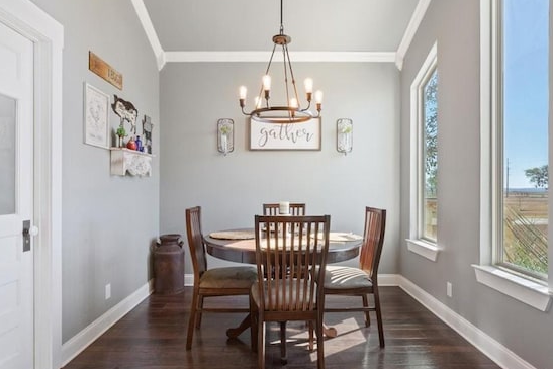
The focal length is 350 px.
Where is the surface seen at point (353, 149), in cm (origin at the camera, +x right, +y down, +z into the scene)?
(88, -40, 400)

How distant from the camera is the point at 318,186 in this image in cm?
401

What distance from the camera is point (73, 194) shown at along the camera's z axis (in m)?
2.34

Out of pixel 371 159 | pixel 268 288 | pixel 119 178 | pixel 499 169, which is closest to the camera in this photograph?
pixel 268 288

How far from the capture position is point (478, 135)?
244cm

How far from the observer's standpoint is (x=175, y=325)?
9.33 ft

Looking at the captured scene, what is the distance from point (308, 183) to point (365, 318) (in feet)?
5.39

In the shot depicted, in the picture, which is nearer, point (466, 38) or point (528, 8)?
point (528, 8)

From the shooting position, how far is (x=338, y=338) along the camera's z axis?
2.58 metres

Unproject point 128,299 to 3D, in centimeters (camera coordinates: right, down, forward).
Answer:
(-134, 105, 318)

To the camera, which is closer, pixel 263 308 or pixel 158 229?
pixel 263 308

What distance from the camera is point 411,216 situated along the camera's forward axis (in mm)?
3720

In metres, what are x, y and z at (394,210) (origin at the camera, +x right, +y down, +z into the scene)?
(1.36, 0.30, 4.00)

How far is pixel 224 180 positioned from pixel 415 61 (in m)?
2.41

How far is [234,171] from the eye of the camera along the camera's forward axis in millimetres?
4024

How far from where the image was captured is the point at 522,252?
2158 millimetres

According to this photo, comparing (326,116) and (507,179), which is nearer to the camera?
(507,179)

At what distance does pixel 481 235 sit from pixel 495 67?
3.79 feet

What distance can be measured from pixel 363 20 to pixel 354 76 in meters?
0.63

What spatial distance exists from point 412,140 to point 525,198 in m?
1.70

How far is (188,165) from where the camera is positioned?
402 centimetres

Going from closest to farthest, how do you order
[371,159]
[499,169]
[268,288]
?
[268,288], [499,169], [371,159]

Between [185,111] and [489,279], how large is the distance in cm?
336
